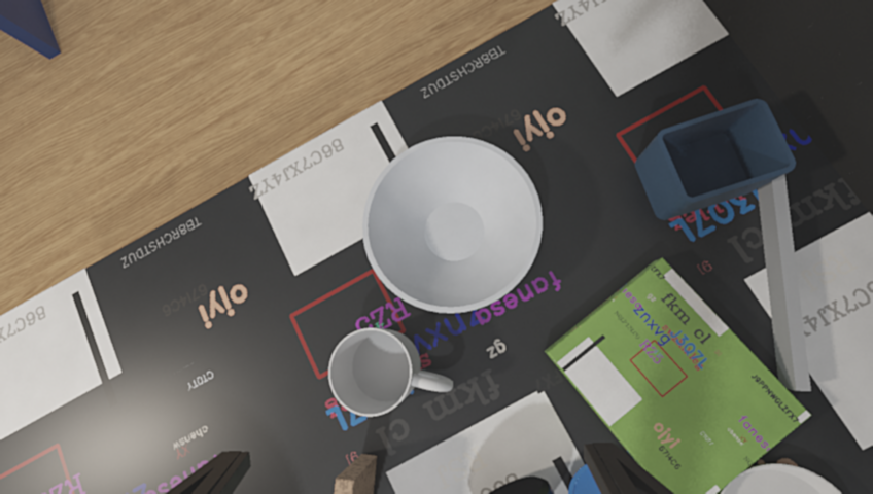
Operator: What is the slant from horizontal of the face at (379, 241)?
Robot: Approx. 46 degrees.
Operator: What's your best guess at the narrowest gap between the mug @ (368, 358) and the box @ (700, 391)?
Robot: Approx. 0.085 m.
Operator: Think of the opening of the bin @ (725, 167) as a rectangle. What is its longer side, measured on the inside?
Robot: Approx. 0.082 m.
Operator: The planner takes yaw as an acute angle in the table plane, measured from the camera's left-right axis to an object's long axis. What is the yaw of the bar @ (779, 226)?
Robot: Approx. 89 degrees.
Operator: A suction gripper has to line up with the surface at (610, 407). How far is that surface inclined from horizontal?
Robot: Approx. 0 degrees.
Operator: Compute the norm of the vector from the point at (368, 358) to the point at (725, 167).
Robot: Approx. 0.376 m.
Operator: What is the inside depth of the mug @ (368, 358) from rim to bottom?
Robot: Approx. 0.055 m.
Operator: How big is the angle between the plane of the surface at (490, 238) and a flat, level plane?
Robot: Approx. 37 degrees.
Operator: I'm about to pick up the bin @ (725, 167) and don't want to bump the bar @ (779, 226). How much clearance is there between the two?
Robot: Approx. 0.004 m.
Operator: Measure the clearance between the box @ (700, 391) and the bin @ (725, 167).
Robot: Approx. 0.040 m.
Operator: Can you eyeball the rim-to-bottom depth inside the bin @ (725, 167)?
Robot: Approx. 0.059 m.
